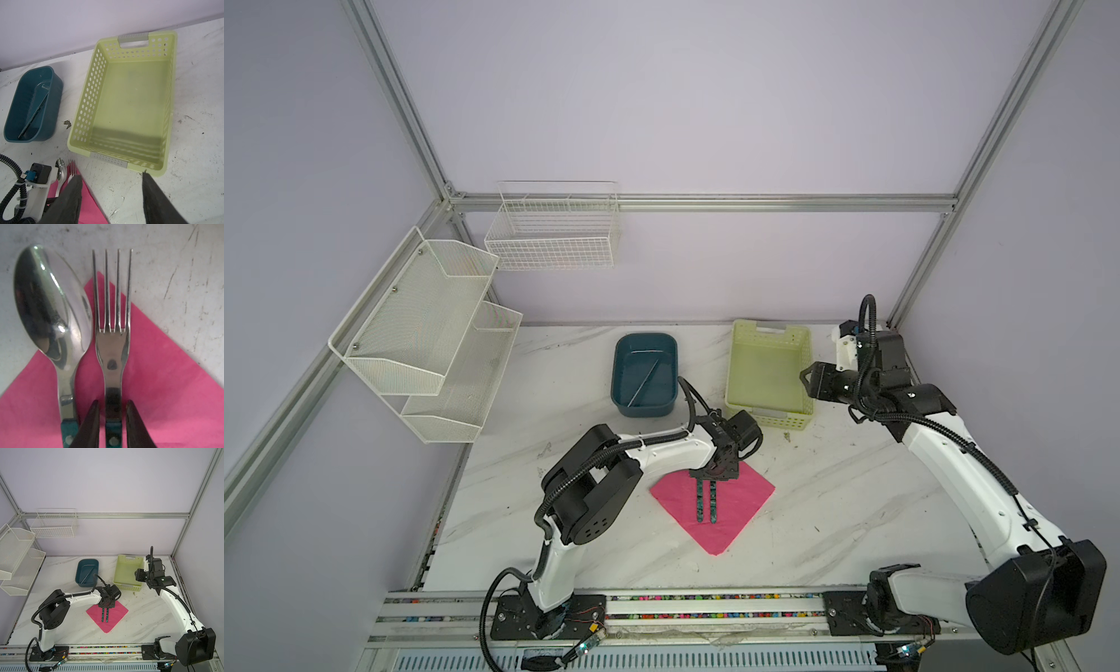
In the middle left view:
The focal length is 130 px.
The lateral correction needed for the spoon at (51, 306) is to the left.
For pointing at the fork at (113, 345), the required shift in the wrist image is up.
